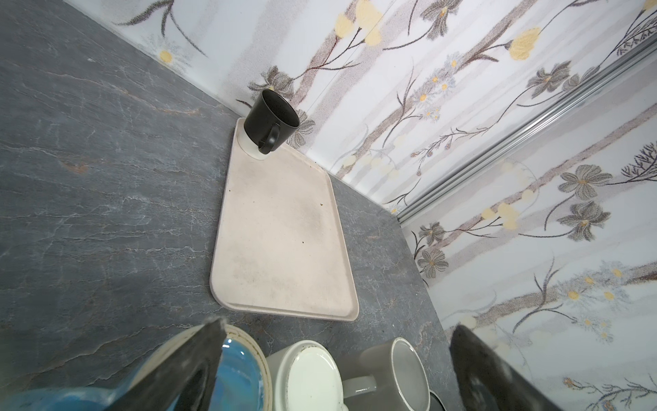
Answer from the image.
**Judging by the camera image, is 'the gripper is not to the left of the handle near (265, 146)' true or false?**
true

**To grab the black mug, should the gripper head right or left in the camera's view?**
left

